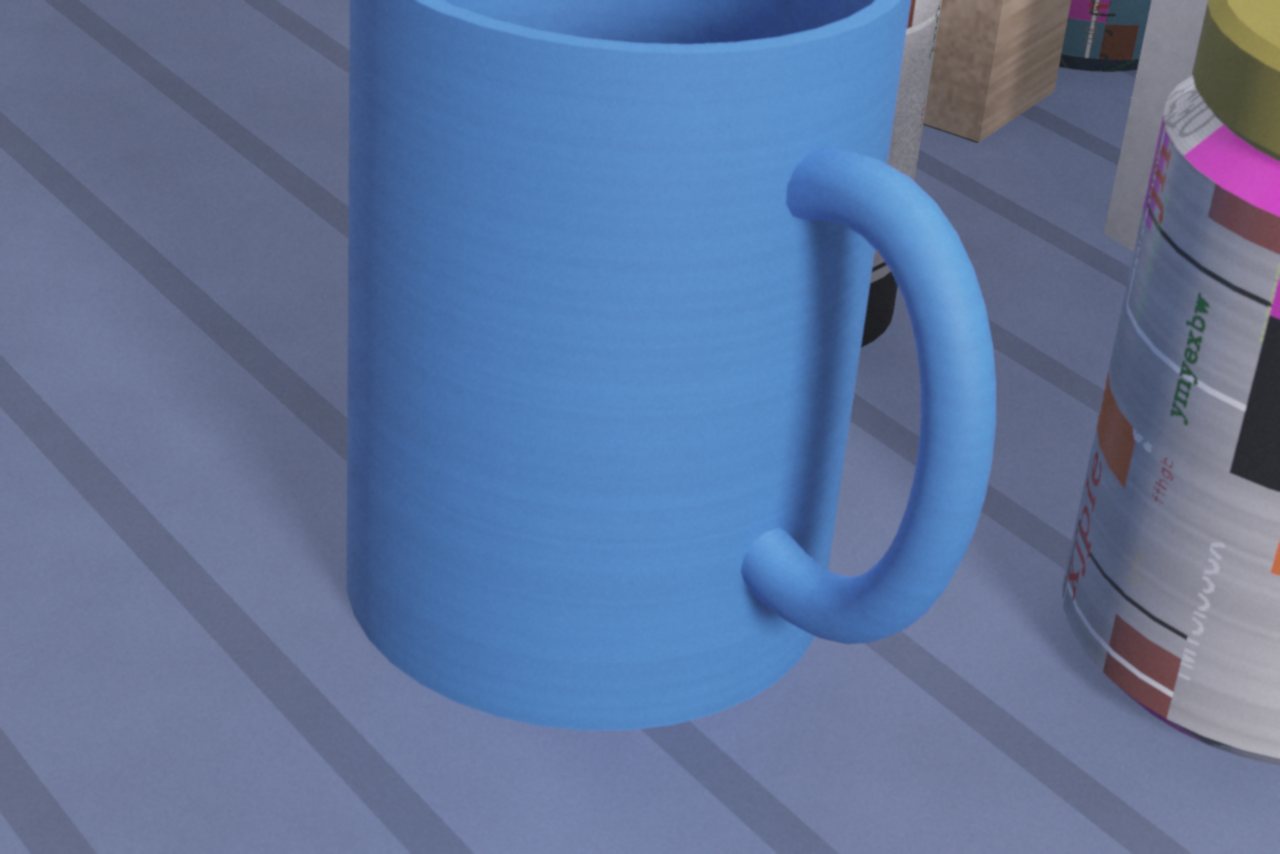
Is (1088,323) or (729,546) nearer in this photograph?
(729,546)

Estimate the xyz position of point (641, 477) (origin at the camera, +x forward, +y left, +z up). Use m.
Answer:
(0.325, 0.000, -0.007)

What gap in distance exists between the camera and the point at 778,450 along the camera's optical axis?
33.3 centimetres

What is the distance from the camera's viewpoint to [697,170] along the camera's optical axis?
300mm

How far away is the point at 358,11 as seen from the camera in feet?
1.03

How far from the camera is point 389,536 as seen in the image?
34.8cm

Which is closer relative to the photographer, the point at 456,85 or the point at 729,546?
the point at 456,85

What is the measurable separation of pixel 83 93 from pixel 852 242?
268mm

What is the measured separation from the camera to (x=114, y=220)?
480mm

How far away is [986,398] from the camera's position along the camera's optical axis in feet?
0.98

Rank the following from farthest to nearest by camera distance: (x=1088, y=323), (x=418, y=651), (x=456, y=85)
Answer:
1. (x=1088, y=323)
2. (x=418, y=651)
3. (x=456, y=85)

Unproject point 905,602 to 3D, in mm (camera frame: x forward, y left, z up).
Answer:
(317, -37, -25)

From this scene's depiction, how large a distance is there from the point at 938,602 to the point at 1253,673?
0.201 feet

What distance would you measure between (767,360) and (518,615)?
0.06 m

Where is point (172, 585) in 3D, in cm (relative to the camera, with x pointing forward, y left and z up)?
(37.3, 7.7, -2.6)

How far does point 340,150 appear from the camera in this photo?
517 millimetres

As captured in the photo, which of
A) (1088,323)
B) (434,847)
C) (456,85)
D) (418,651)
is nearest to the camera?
(456,85)

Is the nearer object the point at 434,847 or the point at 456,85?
the point at 456,85

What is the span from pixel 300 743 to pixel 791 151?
11.7cm

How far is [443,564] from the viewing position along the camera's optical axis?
341mm

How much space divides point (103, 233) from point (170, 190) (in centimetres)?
2.4

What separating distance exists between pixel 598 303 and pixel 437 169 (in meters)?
0.03

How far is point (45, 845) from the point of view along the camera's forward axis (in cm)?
31.9
